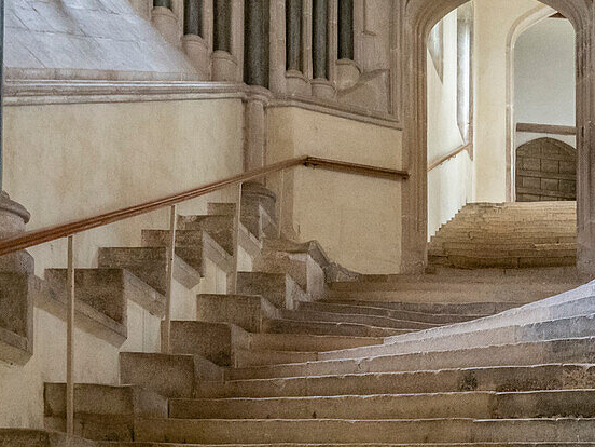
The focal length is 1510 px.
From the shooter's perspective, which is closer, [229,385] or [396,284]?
[229,385]

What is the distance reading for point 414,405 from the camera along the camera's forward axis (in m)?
5.26

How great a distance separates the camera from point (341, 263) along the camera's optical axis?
10.0 m

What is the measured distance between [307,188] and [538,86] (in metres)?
12.3

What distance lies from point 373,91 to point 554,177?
11192 millimetres

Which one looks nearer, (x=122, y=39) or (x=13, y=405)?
(x=13, y=405)

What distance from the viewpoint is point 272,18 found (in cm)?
1016

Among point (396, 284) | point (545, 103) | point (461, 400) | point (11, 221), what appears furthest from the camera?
point (545, 103)

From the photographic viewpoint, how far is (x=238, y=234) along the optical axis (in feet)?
25.2

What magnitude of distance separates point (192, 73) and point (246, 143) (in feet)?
2.05

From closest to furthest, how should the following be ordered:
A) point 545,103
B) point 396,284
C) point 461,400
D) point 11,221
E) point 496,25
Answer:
point 461,400 < point 11,221 < point 396,284 < point 496,25 < point 545,103

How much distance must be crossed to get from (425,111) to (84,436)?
5769 mm

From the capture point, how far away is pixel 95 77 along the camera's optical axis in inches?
309

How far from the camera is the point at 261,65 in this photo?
998cm

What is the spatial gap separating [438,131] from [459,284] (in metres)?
7.20

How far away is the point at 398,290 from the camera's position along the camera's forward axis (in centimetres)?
849

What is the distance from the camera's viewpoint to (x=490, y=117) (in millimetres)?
18527

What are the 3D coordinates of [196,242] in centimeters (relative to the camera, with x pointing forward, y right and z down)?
(706, -47, 9)

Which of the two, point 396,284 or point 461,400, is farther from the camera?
point 396,284

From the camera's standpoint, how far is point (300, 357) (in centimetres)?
649

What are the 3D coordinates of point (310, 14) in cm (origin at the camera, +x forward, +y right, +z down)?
(1039, 9, -144)

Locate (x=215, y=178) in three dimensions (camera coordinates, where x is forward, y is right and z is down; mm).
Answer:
(9369, -511, -277)

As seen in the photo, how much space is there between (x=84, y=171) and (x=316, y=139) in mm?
2815
